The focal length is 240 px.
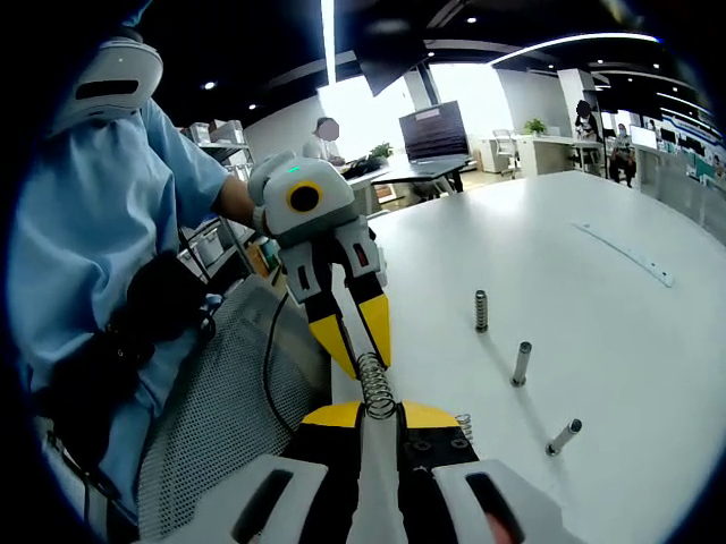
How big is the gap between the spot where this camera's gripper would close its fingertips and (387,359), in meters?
0.030

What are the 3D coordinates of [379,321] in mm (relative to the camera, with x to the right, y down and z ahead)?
(4, 22, 161)

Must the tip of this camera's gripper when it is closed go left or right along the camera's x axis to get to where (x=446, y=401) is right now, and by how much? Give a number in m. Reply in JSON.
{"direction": "right", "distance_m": 0.071}

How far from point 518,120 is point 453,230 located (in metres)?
4.655

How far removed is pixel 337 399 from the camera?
264 mm

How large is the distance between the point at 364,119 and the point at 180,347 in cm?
441.2

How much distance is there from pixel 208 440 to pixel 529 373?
0.330 m

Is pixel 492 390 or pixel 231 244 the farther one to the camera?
pixel 231 244

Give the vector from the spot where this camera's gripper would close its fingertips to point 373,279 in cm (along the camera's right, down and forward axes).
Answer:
(-0.4, -6.9, 5.3)

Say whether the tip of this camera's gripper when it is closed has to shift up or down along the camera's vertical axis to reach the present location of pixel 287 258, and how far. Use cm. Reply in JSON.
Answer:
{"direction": "up", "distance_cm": 8.8}

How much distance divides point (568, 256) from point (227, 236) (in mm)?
2479

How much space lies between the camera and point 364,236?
0.654 ft

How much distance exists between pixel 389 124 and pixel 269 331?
4284 mm

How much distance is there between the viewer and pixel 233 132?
2.121 m

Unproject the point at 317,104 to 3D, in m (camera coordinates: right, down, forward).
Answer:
(-1.013, -3.275, 3.275)

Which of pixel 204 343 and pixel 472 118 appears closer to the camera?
pixel 204 343

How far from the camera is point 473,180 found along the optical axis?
3629 mm

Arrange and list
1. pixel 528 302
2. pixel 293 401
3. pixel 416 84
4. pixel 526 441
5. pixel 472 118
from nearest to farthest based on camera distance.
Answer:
pixel 526 441, pixel 293 401, pixel 528 302, pixel 416 84, pixel 472 118

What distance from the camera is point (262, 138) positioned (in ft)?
11.679

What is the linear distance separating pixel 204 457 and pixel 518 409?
0.299m

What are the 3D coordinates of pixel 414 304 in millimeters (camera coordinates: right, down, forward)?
(63, 24, 369)

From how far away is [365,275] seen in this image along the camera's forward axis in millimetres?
181

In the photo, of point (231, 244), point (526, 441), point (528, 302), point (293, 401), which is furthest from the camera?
point (231, 244)

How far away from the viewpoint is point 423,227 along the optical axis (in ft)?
2.021

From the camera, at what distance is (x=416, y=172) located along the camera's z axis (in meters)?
0.811

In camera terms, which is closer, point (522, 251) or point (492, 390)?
point (492, 390)

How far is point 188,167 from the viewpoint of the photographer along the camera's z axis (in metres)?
0.250
